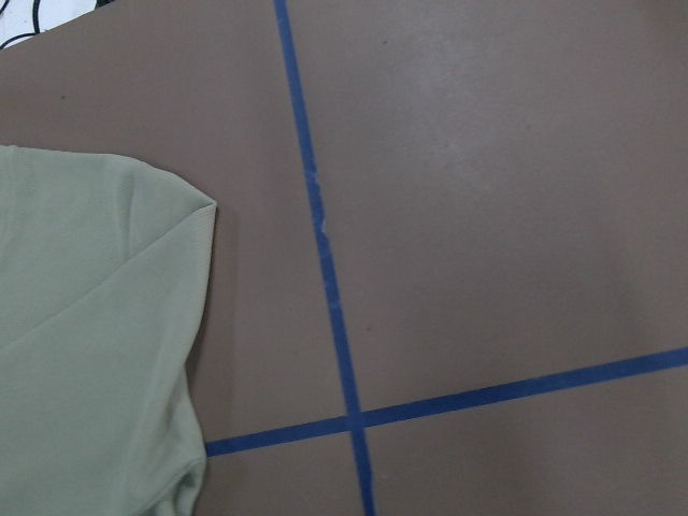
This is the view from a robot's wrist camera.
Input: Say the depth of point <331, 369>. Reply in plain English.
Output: From the lens, point <331, 369> is about 13.4 in away.
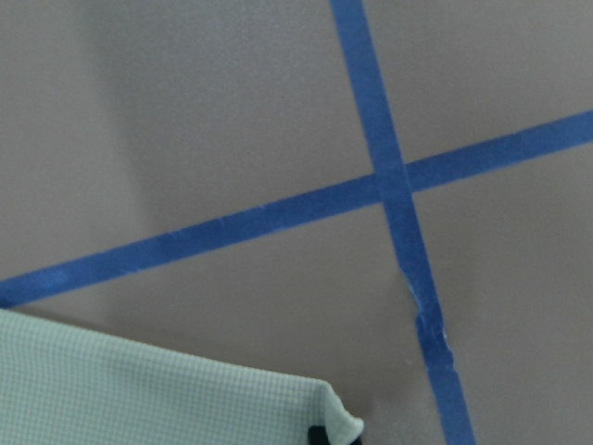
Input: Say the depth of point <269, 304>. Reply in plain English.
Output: From the lens, point <269, 304> is about 5.9 in away.
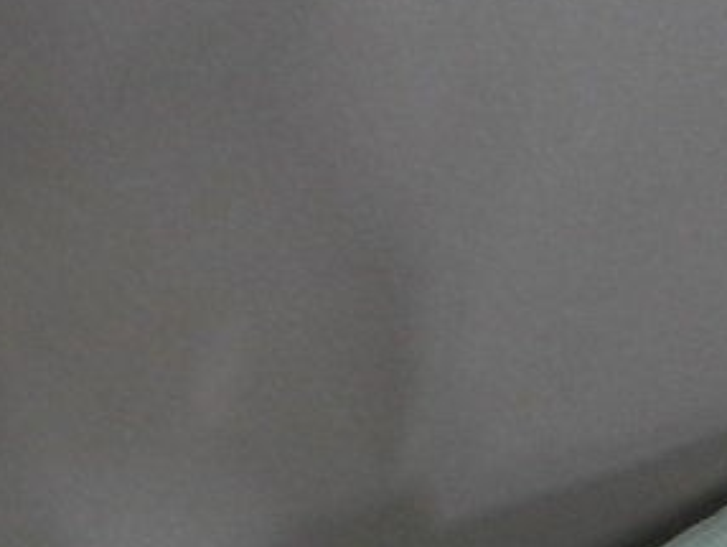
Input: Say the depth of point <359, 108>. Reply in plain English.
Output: From the lens, point <359, 108> is about 6.5 in away.
